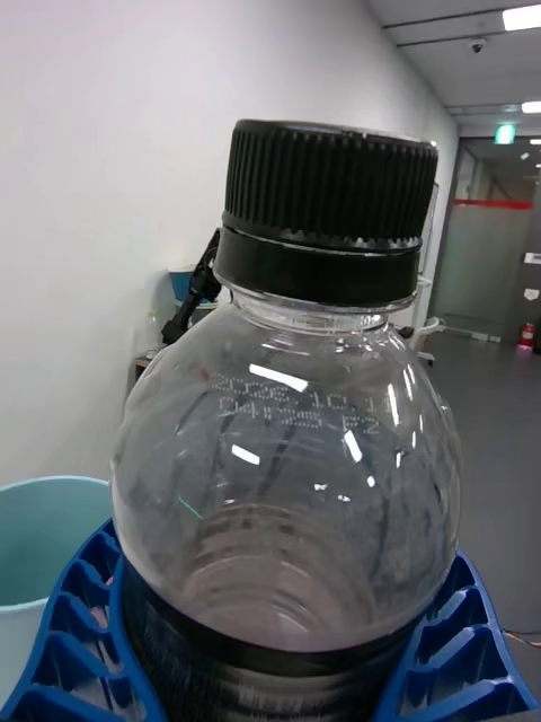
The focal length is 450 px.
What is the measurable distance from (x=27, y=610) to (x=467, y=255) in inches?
264.30

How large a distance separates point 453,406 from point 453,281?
3.26 metres

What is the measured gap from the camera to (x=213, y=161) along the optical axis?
2.04 meters

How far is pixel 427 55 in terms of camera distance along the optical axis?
12.467 ft

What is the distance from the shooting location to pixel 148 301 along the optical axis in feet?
6.23

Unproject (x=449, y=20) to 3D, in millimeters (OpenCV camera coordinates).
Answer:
(1352, -2533, 3227)

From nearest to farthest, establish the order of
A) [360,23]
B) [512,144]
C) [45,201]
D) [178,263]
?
1. [45,201]
2. [178,263]
3. [360,23]
4. [512,144]

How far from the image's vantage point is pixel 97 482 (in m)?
0.44

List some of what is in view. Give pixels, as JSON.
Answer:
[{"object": "PET bottle", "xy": [287, 496]}]

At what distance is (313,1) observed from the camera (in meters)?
2.44

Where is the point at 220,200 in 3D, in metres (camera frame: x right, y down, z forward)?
(-0.219, -0.793, 2.136)

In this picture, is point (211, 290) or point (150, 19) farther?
point (150, 19)

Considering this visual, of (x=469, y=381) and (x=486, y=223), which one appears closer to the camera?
(x=469, y=381)

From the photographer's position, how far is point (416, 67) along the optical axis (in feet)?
13.03

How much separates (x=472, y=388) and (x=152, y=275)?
3297 mm

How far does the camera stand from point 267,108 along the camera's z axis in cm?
228.8

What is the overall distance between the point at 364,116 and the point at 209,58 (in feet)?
5.90

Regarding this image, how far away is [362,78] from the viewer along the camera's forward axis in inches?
123.09
